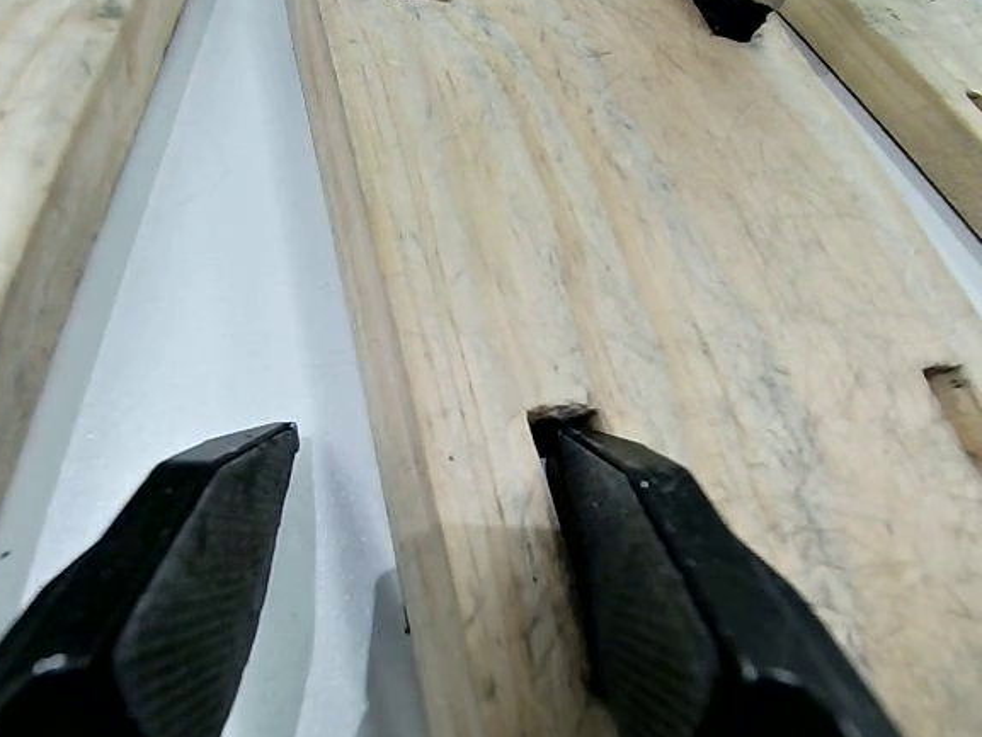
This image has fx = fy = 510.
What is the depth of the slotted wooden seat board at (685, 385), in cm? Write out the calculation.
Real size ≈ 12.1 cm
Edge pixels: (368, 387), (928, 385)
Apparent size = √((928 − 368)² + (387 − 385)²) = 560 px
Distance = focal length × real size / apparent size = 510 × 12.1 / 560 = 11.0 cm
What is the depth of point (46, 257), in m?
0.093
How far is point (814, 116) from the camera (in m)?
0.144
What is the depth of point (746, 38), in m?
0.154
